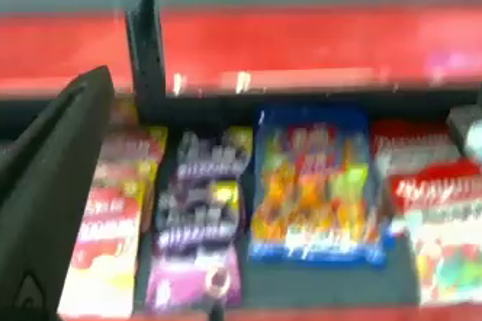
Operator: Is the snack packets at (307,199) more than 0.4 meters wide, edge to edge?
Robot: no
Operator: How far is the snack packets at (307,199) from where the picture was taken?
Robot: 58.5 centimeters
